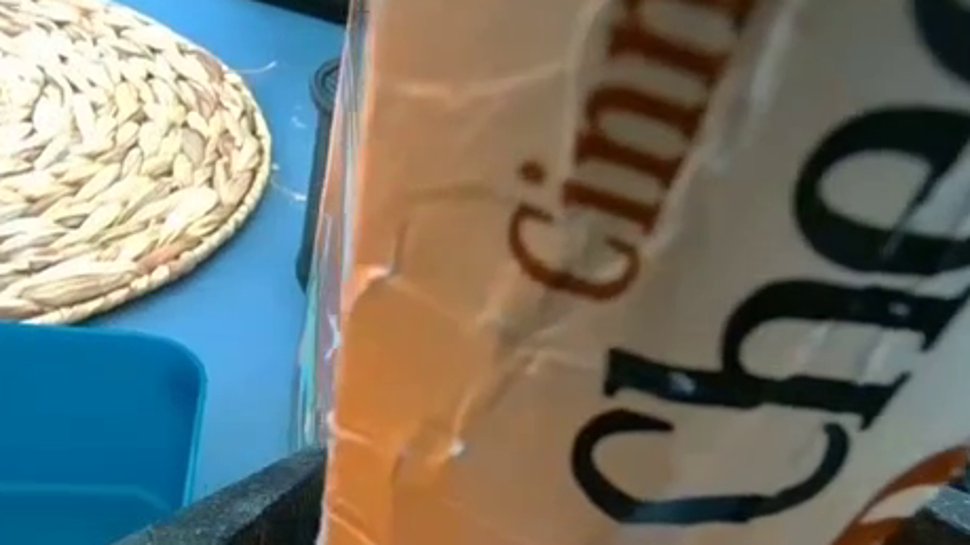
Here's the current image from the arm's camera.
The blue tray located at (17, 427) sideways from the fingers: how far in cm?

left: 15.4

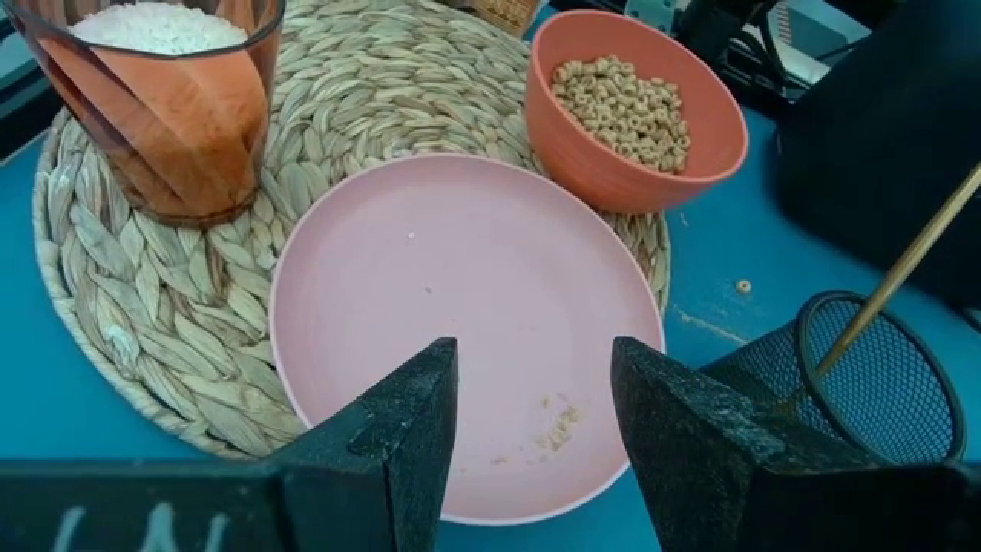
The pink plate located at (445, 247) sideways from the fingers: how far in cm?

left: 3.9

